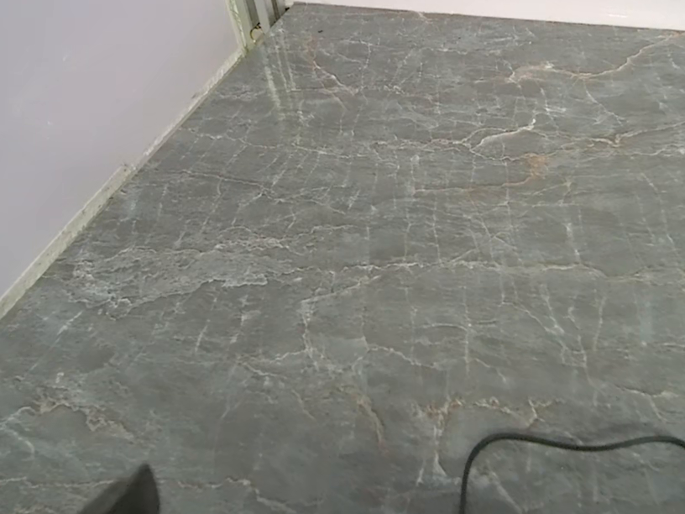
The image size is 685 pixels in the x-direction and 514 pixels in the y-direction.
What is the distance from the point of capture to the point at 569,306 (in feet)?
0.763

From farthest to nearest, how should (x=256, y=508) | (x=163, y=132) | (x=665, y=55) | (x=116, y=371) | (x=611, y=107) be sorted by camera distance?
1. (x=163, y=132)
2. (x=665, y=55)
3. (x=611, y=107)
4. (x=116, y=371)
5. (x=256, y=508)

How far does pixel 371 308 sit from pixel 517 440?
80 millimetres

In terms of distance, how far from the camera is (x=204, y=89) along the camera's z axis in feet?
1.512

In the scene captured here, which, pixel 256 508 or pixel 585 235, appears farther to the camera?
pixel 585 235

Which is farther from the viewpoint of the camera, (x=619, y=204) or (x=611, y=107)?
(x=611, y=107)

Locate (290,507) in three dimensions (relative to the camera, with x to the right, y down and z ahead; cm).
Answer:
(-1.5, 7.7, 20.5)

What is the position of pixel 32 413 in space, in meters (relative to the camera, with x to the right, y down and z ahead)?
(-0.118, 0.055, 0.249)

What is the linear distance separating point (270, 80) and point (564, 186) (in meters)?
0.210

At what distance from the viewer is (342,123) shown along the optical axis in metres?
0.341

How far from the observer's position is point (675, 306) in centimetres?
22.3

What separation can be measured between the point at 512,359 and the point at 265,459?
0.098 meters

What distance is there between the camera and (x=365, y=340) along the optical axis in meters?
0.241

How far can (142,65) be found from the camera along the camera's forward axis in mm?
401

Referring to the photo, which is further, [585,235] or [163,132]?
[163,132]

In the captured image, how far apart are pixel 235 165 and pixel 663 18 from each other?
0.313 m

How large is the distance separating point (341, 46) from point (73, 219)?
20.3cm

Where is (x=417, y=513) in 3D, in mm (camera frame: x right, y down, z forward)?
(27, 78, 195)

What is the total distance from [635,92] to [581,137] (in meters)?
0.056

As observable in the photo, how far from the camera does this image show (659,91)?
313mm

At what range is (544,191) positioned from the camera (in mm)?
277

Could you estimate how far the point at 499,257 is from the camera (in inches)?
10.07

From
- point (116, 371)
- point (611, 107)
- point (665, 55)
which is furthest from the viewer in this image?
point (665, 55)
